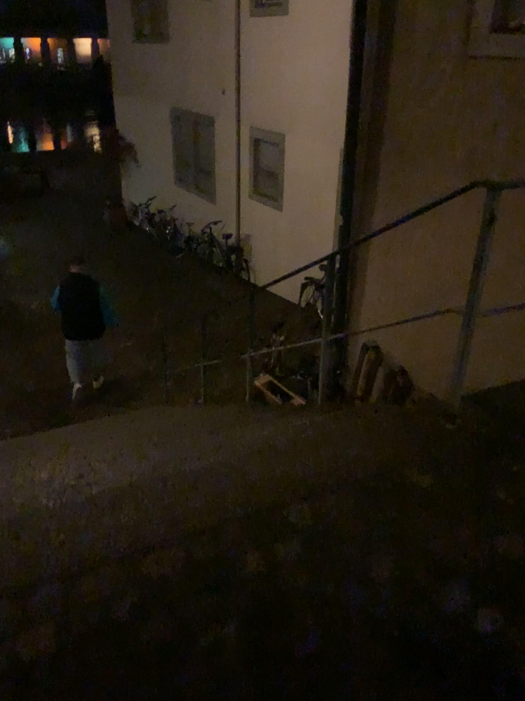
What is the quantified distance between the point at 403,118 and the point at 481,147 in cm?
74

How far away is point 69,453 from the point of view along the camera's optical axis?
3665mm

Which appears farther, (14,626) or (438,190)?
(438,190)

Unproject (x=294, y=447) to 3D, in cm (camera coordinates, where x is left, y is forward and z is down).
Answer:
(-12, 227, 36)

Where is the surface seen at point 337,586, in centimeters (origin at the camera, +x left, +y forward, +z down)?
(-19, 159, 61)

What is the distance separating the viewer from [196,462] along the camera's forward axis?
2.15 metres

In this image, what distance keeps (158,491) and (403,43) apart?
3563 millimetres

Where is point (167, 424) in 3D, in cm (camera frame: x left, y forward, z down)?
(58, 370, 45)

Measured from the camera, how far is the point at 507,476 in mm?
2012

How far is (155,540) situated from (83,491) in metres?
0.35

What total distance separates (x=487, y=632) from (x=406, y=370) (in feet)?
11.1

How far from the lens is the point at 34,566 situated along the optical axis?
1.64 meters

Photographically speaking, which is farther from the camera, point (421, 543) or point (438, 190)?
point (438, 190)

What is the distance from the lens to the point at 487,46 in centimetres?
353

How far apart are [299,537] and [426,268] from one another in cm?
301

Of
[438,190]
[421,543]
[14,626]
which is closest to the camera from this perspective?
[14,626]

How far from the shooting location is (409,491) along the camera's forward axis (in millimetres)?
1950

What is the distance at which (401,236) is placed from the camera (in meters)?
4.51

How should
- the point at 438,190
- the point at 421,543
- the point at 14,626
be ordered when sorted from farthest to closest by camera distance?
1. the point at 438,190
2. the point at 421,543
3. the point at 14,626

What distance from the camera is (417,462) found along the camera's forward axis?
2.10 meters

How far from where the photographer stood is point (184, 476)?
1989mm

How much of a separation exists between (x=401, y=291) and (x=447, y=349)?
0.63 m
